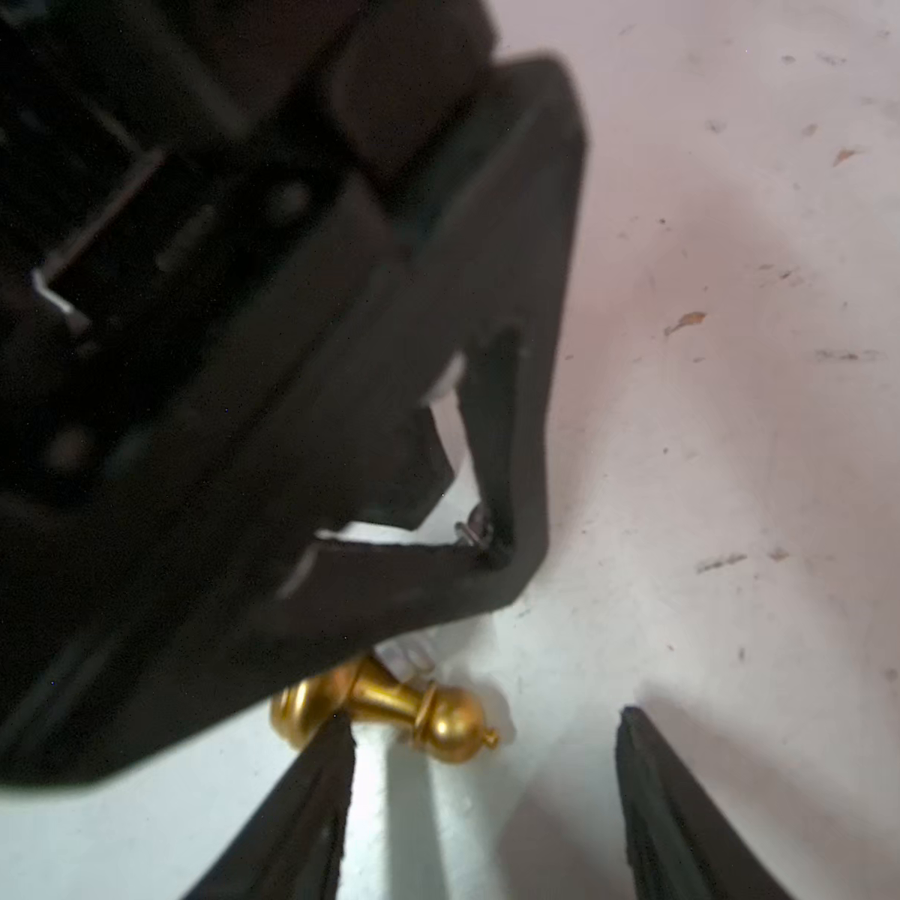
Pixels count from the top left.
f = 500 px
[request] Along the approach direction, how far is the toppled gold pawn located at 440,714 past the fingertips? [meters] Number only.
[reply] 0.007
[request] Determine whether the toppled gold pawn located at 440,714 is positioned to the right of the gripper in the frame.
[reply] nope
